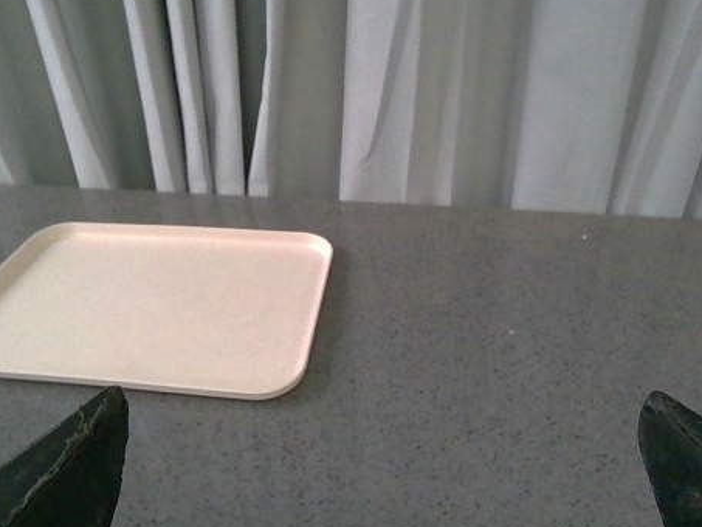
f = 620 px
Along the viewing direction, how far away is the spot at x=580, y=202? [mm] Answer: approximately 665 millimeters
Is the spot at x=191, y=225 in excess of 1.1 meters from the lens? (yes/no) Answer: no
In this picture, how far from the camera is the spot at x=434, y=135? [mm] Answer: approximately 651 millimeters
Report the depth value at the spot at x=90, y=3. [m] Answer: approximately 0.650 meters
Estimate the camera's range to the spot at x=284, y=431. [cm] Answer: approximately 41.2 centimeters
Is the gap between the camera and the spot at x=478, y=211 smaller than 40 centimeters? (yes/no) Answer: no
